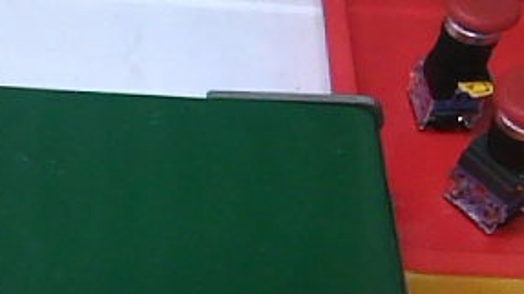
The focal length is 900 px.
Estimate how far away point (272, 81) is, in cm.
51.0
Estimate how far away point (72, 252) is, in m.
0.346
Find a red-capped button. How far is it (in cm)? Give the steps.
Pixel: (481, 4)
Endpoints: (446, 5), (519, 5)
Size in the image = 519 − 446 = 73 px
Real size ≈ 3.5 cm
Depth = focal length × real size / size in the image = 900 × 3.5 / 73 = 43.2 cm
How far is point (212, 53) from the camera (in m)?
0.519
